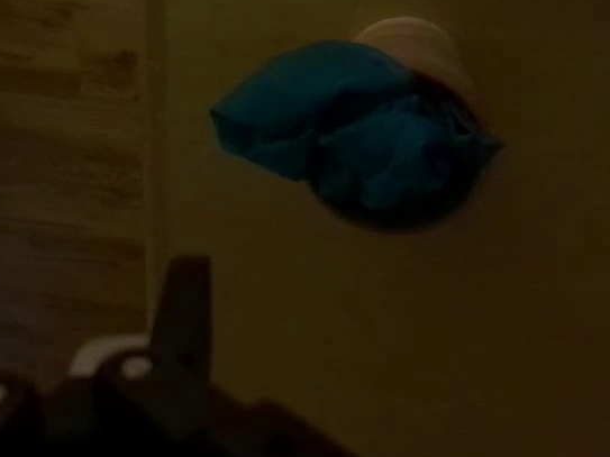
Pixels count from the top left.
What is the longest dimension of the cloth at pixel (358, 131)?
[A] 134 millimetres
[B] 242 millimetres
[A]
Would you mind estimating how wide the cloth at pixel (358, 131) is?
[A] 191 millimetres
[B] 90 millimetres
[B]
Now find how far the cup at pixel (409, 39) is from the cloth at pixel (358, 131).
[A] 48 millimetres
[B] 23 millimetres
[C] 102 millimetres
[C]
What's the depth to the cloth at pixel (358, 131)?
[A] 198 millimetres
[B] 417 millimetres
[B]
